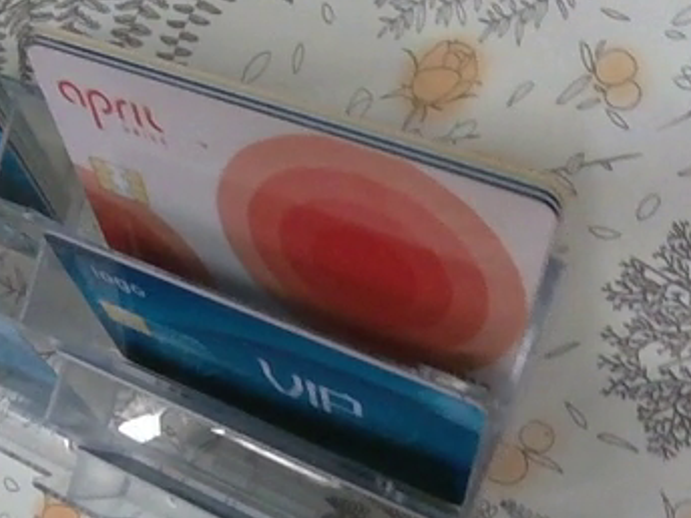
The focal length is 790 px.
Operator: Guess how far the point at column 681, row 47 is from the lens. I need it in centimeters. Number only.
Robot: 20.6
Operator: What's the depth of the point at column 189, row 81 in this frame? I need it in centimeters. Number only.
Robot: 11.2
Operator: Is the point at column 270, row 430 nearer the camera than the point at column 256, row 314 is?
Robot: Nope.
